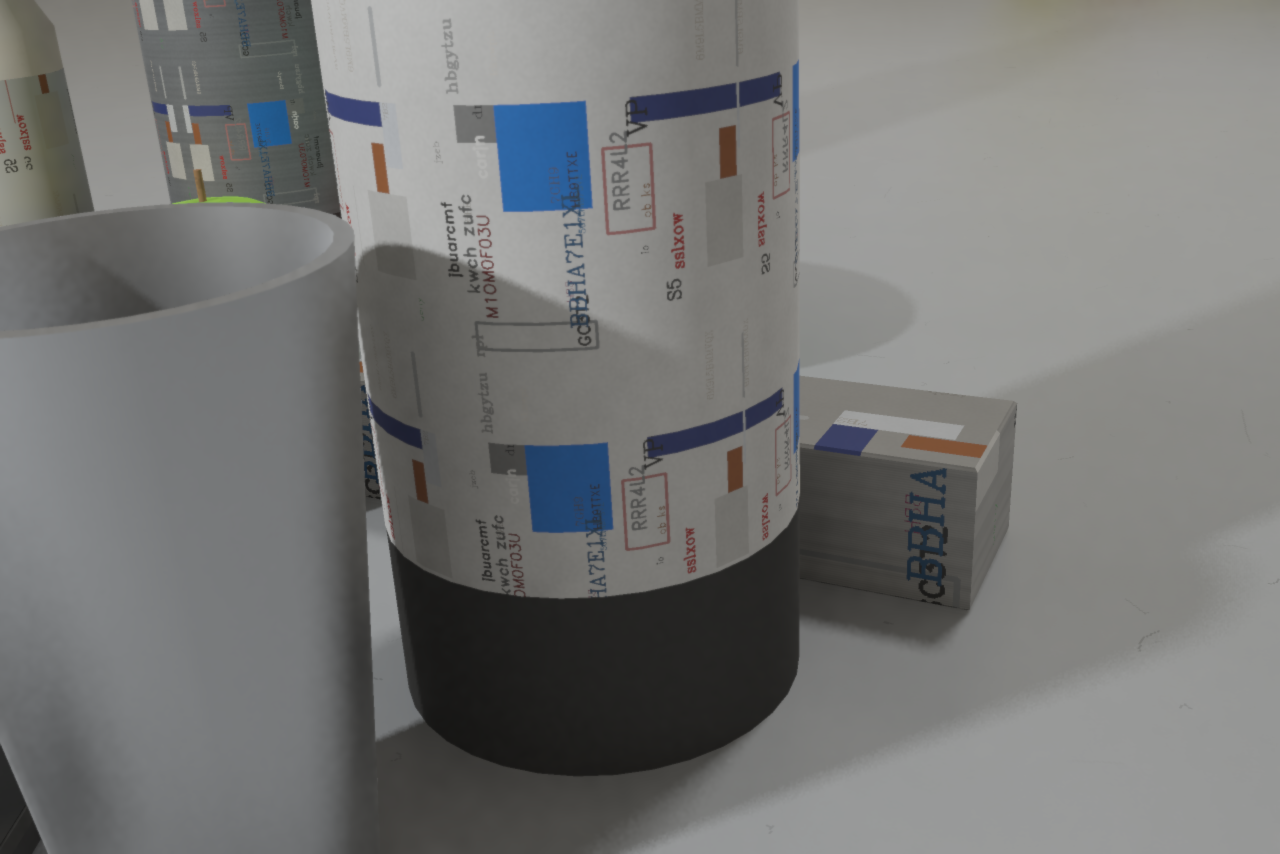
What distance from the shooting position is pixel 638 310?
0.21m

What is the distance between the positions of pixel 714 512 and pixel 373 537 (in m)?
0.14

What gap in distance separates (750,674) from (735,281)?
82 millimetres

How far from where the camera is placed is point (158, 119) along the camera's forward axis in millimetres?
529

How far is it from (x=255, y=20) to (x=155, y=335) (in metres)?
0.39

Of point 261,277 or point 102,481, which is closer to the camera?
point 102,481

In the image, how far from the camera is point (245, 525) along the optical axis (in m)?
0.17

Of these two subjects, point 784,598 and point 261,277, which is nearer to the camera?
point 261,277

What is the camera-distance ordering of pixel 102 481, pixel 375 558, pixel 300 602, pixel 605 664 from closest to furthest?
1. pixel 102 481
2. pixel 300 602
3. pixel 605 664
4. pixel 375 558

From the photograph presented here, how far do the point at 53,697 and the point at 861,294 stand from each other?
1.336 ft

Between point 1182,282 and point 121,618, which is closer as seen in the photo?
point 121,618

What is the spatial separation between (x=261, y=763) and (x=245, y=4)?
388mm

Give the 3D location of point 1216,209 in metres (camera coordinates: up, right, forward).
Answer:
(0.107, 0.285, 0.632)

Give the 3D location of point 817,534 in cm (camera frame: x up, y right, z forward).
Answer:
(-2.6, 4.3, 30.9)

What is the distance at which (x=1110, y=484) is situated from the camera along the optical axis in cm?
35.6

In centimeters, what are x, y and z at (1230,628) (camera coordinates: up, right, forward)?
(-4.5, 13.2, 28.7)

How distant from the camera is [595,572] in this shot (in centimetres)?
23.2

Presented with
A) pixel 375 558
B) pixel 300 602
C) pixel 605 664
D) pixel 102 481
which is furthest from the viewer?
pixel 375 558

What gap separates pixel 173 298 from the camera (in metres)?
0.21

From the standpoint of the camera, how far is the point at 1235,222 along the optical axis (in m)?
0.61

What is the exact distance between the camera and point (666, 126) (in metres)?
0.20

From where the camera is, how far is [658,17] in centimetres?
19.9

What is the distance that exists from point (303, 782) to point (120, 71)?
1445 millimetres
